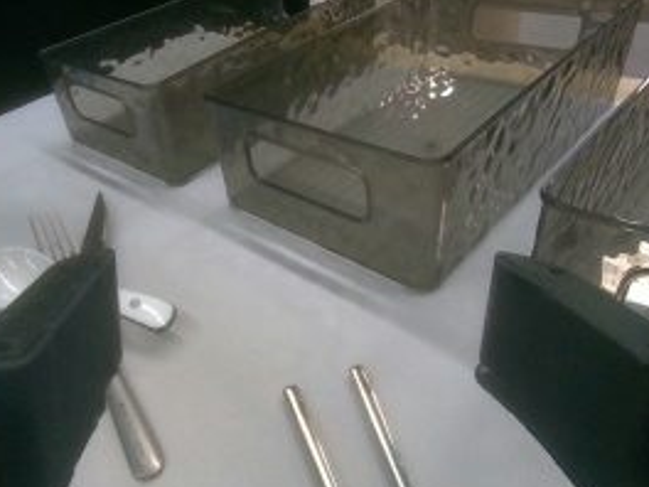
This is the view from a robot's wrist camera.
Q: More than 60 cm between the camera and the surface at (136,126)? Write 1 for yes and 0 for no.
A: 0
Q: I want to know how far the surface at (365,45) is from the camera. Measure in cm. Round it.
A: Close to 41 cm.
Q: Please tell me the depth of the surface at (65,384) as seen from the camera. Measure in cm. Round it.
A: Looks like 7 cm.
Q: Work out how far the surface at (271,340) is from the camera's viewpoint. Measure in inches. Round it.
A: 10 in or so.
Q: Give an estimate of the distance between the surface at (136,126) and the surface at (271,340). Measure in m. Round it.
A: It's about 0.19 m.
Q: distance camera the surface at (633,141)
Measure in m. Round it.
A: Depth: 0.29 m.
